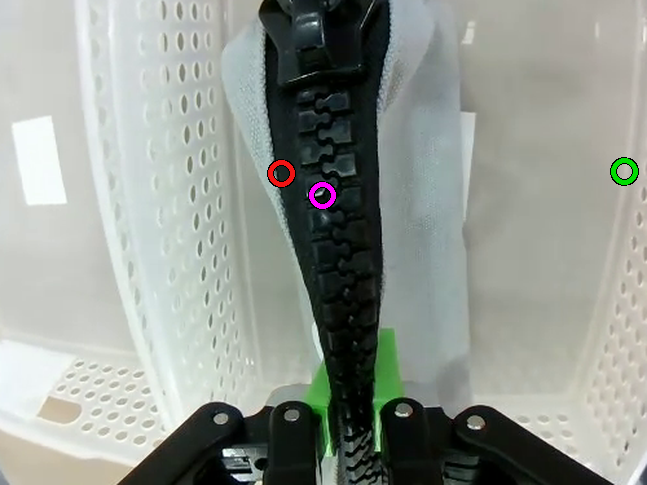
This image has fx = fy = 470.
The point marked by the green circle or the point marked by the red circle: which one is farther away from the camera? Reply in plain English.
For the point marked by the green circle versus the point marked by the red circle, the deeper object is the point marked by the green circle.
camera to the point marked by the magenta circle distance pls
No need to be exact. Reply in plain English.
Looking through the camera, the point marked by the magenta circle is about 108 millimeters away.
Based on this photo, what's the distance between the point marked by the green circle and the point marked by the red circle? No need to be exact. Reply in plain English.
The direct distance between the point marked by the green circle and the point marked by the red circle works out to 162 millimeters.
